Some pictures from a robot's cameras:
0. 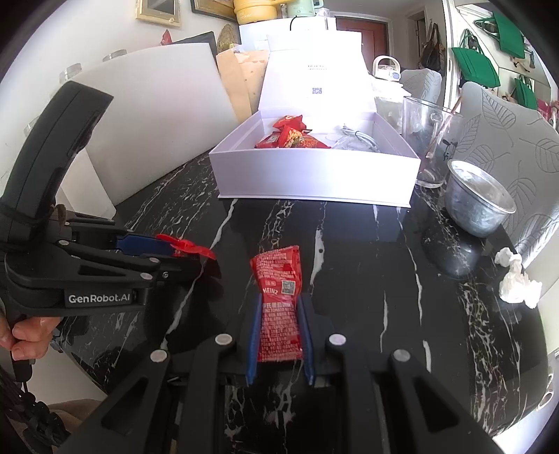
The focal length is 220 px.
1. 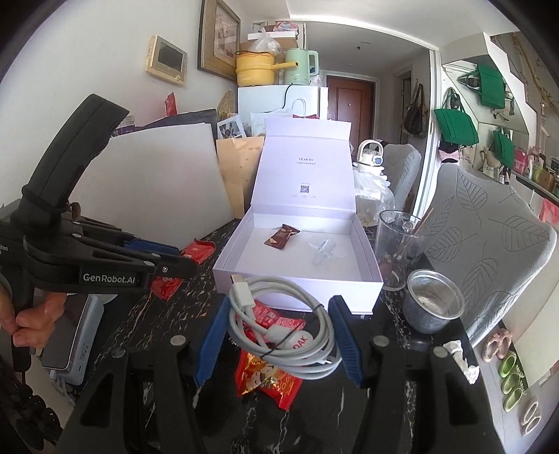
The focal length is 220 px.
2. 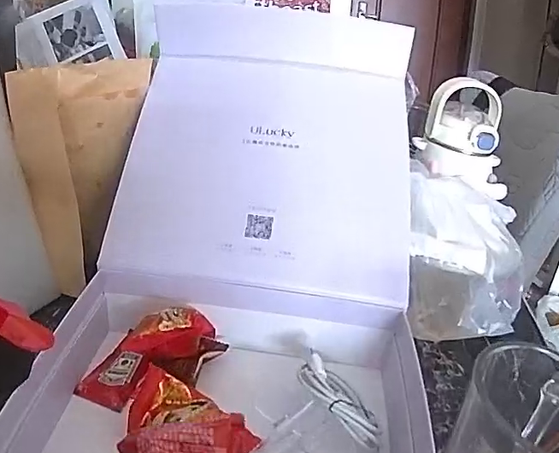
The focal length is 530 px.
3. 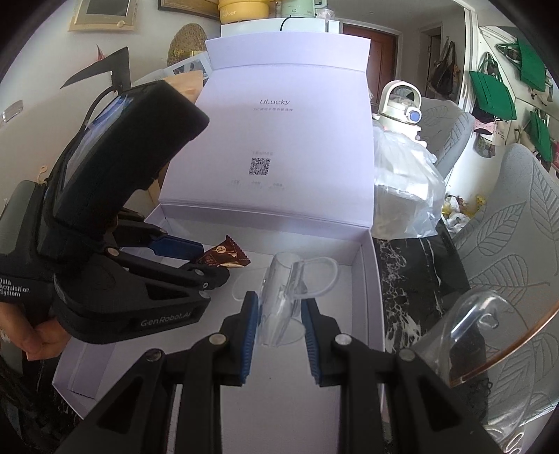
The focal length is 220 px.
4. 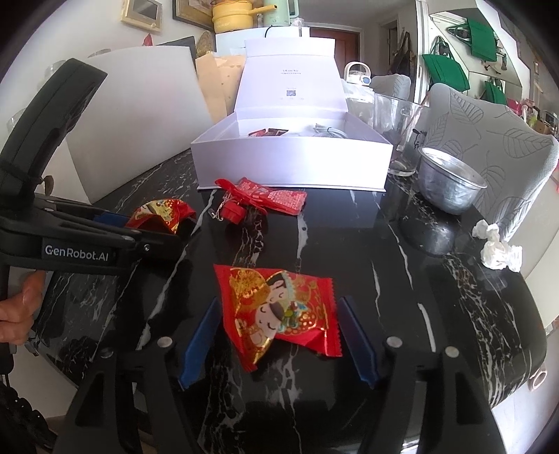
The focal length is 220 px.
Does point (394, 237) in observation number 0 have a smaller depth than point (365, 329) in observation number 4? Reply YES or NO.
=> NO
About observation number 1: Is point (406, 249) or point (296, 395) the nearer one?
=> point (296, 395)
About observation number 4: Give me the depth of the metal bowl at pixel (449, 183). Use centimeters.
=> 16.7
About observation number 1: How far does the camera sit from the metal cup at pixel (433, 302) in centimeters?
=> 26.2
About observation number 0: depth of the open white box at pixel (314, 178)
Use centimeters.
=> 21.0
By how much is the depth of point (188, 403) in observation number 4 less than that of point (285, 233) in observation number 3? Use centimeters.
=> 12.4
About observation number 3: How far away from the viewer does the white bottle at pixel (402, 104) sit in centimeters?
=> 28.7
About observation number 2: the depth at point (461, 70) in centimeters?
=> 386.2
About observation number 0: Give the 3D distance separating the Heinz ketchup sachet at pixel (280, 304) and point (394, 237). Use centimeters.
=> 13.0
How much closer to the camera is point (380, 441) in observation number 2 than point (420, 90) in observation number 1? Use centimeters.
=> 116.8
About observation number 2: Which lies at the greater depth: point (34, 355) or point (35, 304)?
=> point (35, 304)
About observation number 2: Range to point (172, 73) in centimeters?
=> 46.1
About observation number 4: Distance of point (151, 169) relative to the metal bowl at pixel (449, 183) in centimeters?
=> 43.5
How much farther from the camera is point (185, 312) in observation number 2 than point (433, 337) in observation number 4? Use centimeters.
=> 25.3
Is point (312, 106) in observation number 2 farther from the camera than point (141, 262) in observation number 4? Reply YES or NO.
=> YES
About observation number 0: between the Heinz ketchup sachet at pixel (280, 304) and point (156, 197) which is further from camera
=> point (156, 197)
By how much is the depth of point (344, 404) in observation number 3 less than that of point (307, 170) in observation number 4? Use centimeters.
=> 17.4
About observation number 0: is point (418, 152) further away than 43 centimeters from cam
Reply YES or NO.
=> NO
